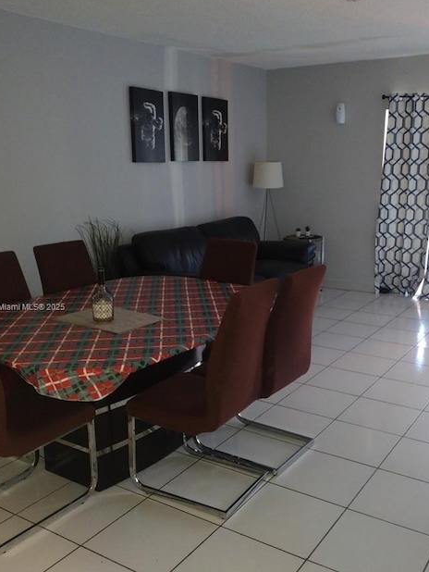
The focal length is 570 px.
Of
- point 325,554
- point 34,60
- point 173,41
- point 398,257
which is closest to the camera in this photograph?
point 325,554

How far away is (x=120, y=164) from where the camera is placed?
473 centimetres

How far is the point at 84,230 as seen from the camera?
449 centimetres

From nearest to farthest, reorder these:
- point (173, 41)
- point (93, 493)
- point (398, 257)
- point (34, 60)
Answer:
point (93, 493) → point (34, 60) → point (173, 41) → point (398, 257)

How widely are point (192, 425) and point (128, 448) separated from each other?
1.62 ft

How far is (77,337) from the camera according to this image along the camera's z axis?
8.08 ft

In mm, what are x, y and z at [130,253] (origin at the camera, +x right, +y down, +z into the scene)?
(-663, -259, 4557)

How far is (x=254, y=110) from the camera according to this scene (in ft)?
20.9

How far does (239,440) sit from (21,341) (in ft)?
4.17

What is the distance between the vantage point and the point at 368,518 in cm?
232

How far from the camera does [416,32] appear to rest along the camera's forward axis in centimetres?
439

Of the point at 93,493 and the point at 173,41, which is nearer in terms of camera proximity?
the point at 93,493

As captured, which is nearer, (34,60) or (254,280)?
(34,60)

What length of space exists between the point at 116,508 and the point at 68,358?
75cm

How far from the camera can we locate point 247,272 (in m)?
3.73

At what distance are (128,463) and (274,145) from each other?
4.77m

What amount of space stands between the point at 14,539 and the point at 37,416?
19.2 inches

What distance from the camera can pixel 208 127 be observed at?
5.67m

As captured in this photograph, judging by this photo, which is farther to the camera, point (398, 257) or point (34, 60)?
point (398, 257)

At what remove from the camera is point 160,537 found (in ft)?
7.42

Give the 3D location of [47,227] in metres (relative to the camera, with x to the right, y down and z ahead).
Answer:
(-1.21, -0.42, 4.20)

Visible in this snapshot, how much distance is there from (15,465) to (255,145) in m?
4.65

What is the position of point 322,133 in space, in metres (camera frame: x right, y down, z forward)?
(1.18, -1.66, 6.22)
